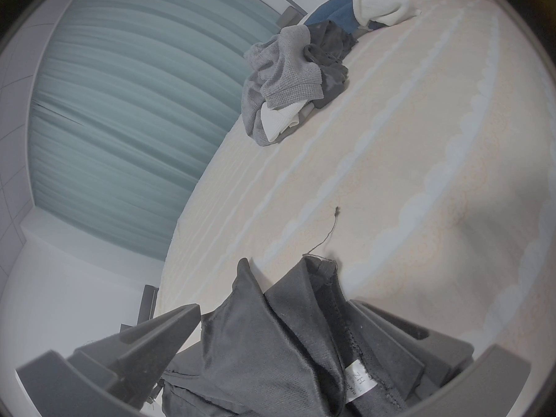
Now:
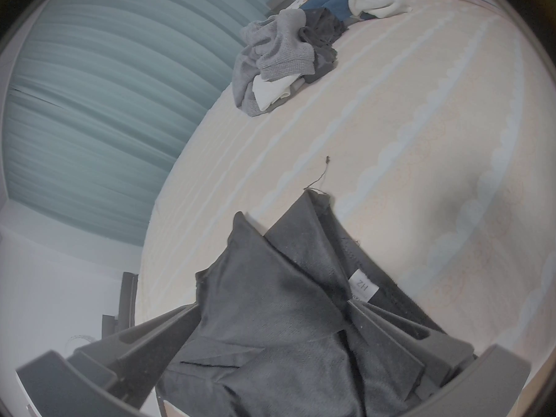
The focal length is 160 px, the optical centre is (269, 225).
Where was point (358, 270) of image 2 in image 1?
[357, 361]
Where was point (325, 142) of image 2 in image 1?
[335, 187]
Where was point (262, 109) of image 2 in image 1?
[271, 139]
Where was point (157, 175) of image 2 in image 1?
[180, 194]
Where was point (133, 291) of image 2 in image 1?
[153, 304]
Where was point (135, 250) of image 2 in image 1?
[158, 264]
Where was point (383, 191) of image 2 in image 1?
[401, 264]
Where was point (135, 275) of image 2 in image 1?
[156, 289]
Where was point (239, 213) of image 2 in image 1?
[243, 260]
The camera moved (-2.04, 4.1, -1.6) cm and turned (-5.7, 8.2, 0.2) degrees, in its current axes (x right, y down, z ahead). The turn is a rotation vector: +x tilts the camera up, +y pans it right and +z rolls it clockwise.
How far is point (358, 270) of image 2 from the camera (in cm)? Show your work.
In image 1: (357, 361)
Lens distortion: too large to triangulate
Depth ≈ 10.1 cm
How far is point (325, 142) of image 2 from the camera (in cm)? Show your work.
In image 1: (335, 187)
Lens distortion: too large to triangulate
Depth ≈ 15.6 cm
